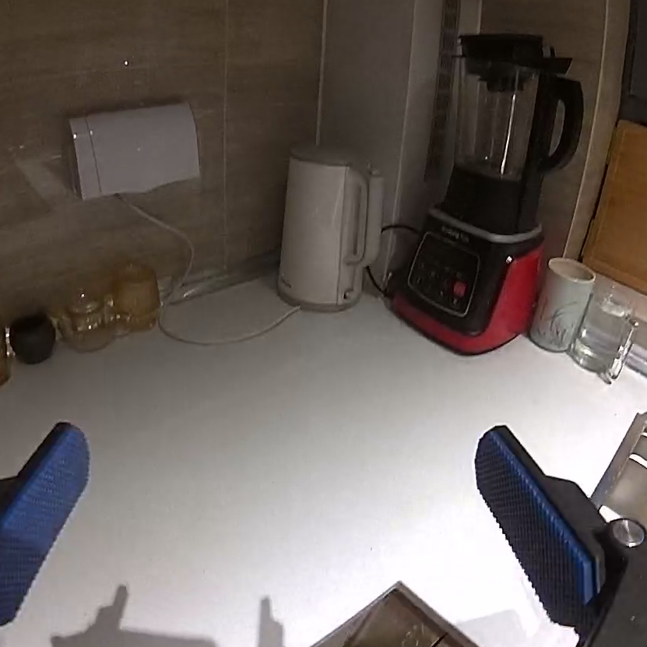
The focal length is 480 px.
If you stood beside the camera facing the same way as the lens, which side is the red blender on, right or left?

right

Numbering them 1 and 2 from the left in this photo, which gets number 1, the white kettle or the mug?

the white kettle

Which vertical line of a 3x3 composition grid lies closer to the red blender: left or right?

right

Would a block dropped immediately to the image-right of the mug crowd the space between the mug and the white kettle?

no

